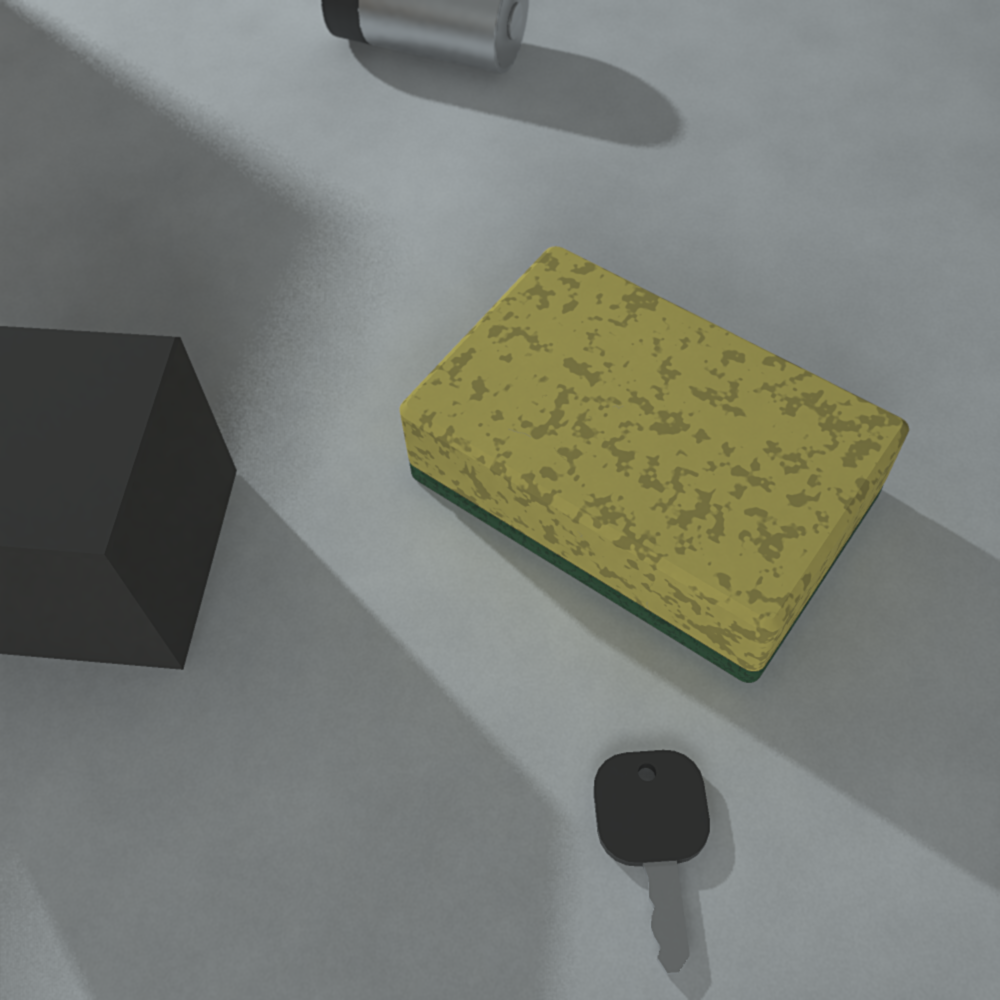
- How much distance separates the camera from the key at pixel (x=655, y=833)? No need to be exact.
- about 24 cm
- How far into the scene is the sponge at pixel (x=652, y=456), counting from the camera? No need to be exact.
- about 26 cm
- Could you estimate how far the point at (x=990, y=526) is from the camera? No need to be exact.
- about 28 cm
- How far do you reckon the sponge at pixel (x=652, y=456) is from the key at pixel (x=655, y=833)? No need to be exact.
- about 8 cm
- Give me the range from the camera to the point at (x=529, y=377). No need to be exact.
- about 28 cm
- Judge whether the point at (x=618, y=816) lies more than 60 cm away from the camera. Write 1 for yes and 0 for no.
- 0
